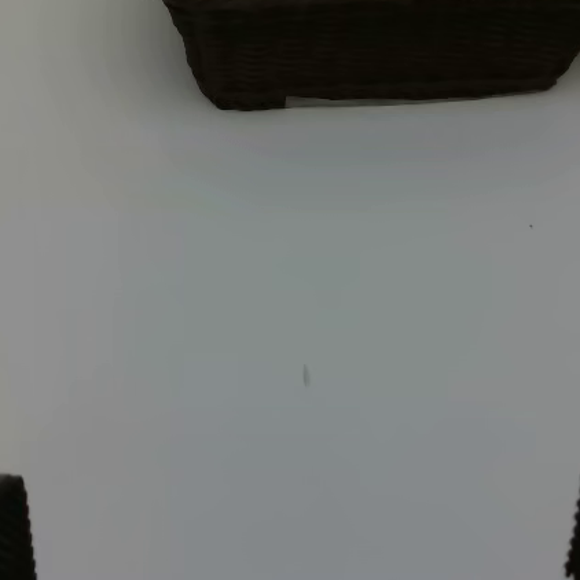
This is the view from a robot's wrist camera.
For pointing straight at the dark basket seen at (382, 40), is the needed shift up or down in the camera frame? Answer: Up
So how far away from us is the dark basket seen at (382, 40) in this picture? Answer: 49.9 centimetres
Horizontal alignment with the dark basket seen at (382, 40) requires moving which way, left or right? Answer: Right
